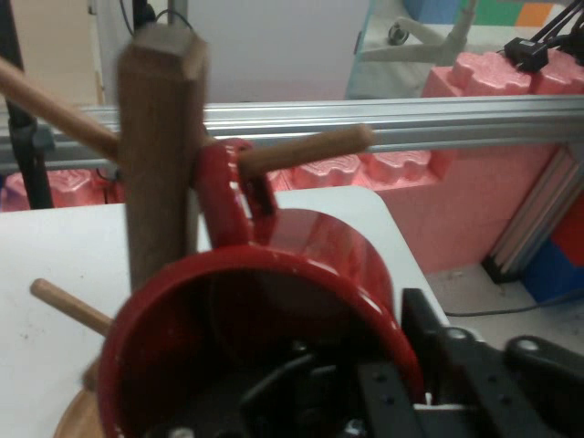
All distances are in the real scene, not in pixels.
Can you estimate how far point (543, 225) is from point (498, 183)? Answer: About 16.7 cm.
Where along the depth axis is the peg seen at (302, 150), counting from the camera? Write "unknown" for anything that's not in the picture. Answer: I'd say 17.6 cm.
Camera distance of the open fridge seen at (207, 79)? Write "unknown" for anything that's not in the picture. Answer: unknown
